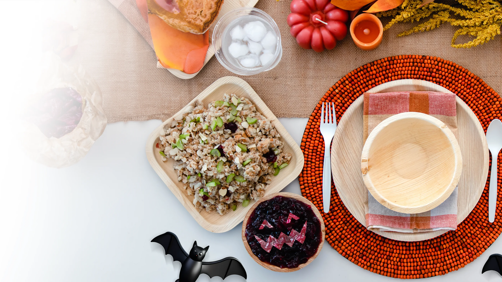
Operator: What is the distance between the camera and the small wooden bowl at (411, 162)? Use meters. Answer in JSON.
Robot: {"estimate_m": 0.636}
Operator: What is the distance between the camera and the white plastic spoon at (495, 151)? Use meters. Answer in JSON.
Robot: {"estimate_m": 0.650}
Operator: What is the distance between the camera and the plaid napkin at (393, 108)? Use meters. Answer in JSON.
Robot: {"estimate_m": 0.643}
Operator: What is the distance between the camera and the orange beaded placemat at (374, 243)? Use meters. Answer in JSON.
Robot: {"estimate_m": 0.673}
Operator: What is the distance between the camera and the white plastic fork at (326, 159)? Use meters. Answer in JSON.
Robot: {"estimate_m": 0.661}
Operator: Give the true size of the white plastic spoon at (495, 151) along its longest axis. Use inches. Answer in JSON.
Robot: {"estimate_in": 6.5}
